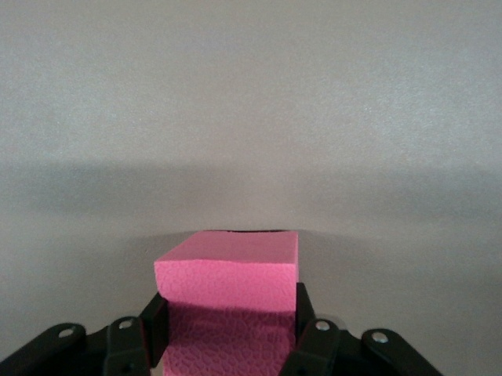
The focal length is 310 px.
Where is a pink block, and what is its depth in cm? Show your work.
Pixel: (227, 282)
Opposite edges: (169, 303), (295, 303)
Apparent size = 295 - 169 = 126 px
Real size ≈ 5.3 cm
Depth = focal length × real size / apparent size = 310 × 5.3 / 126 = 13.0 cm
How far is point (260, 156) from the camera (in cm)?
18.1
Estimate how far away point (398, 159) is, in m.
0.180
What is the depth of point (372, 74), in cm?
17.4
